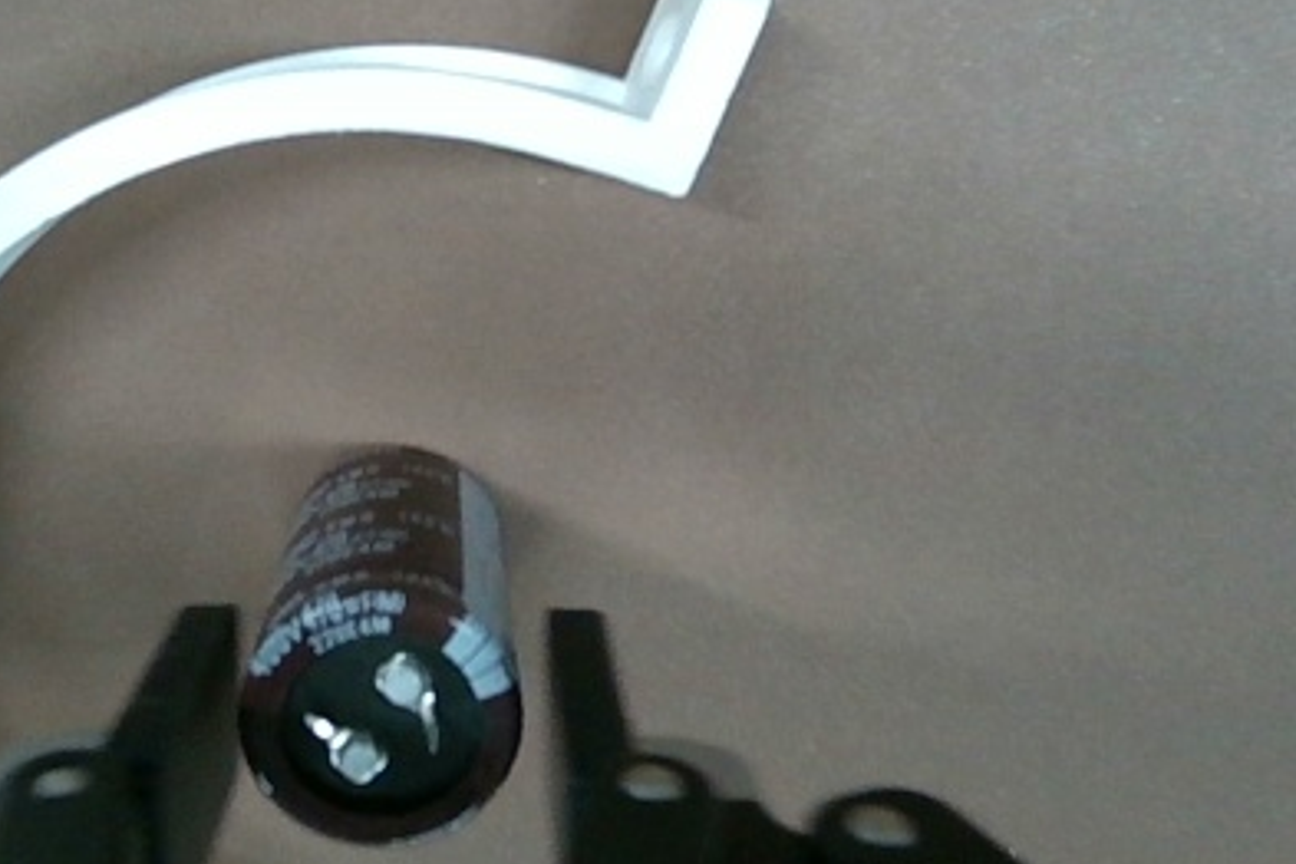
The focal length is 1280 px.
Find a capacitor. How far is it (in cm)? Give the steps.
Position in the image: (384, 621)
Edges: (255, 644), (512, 644)
Size in the image = 512 − 255 = 257 px
Real size ≈ 2.7 cm
Depth = focal length × real size / size in the image = 1280 × 2.7 / 257 = 13.4 cm
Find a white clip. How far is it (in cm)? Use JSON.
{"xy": [31, 206], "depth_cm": 14.0}
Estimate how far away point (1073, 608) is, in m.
0.179
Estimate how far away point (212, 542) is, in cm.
17.4
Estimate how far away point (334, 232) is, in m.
0.167
